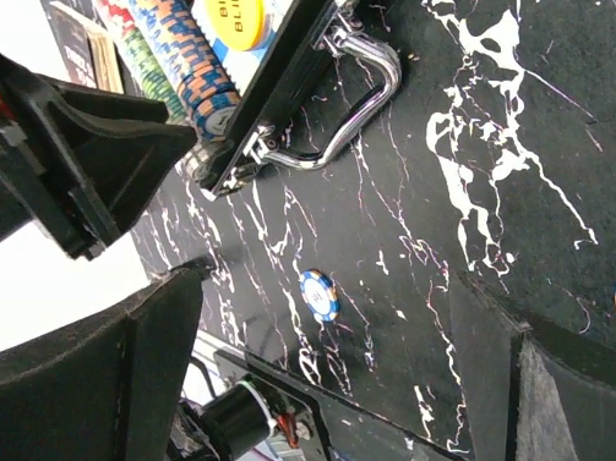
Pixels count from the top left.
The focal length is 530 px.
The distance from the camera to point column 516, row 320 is 9.9 cm.
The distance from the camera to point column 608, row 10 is 16.5 cm.
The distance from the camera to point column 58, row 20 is 60.0 cm.
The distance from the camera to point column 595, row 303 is 21.0 cm.
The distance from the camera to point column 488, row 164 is 22.7 cm.
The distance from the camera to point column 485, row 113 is 21.8 cm.
